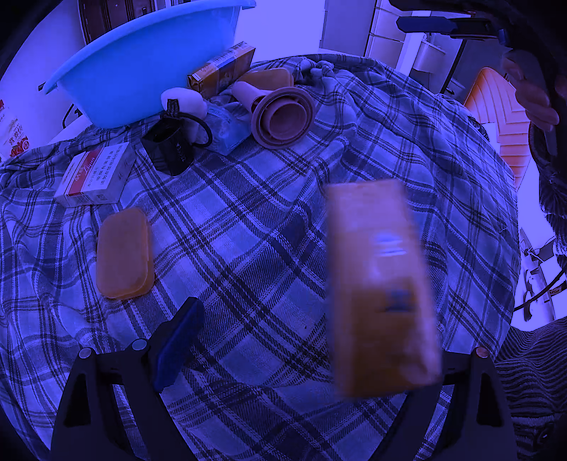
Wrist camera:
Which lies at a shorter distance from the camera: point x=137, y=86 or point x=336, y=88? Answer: point x=137, y=86
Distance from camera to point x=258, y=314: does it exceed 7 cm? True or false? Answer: true
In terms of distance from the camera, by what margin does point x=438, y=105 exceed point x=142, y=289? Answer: 14.0 cm
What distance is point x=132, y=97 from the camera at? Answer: 14.5 cm
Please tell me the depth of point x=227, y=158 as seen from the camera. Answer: 16.8 cm
